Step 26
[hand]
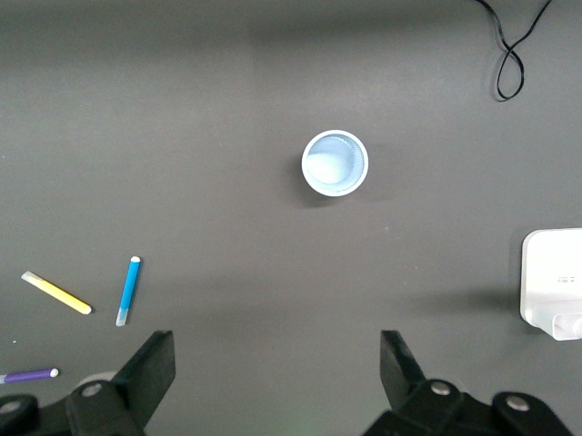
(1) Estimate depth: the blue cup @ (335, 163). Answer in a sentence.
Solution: Its depth is about 0.570 m.
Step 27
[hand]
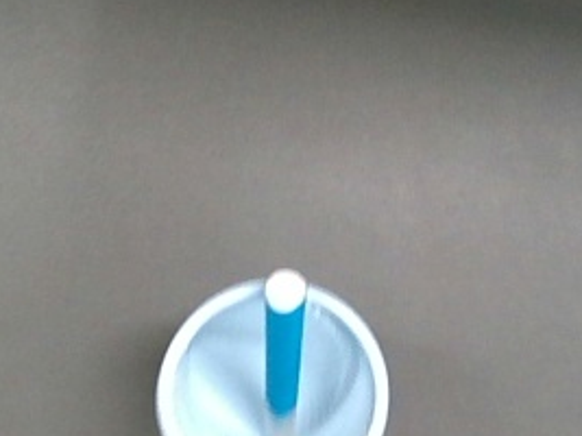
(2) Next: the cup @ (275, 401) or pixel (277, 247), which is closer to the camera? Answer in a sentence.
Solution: The cup @ (275, 401) is in front.
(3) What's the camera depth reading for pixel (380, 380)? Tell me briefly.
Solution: Roughly 0.333 m.
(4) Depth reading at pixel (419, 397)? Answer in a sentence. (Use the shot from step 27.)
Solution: It's about 0.428 m away.
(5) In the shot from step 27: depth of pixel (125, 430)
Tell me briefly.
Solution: Depth: 0.416 m.
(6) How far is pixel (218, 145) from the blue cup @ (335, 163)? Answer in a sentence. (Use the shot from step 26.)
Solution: The distance is about 0.195 m.
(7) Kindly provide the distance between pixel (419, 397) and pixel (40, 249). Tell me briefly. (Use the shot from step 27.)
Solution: 0.206 m
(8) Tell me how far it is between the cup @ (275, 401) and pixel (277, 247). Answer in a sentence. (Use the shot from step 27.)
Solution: It's about 0.088 m.
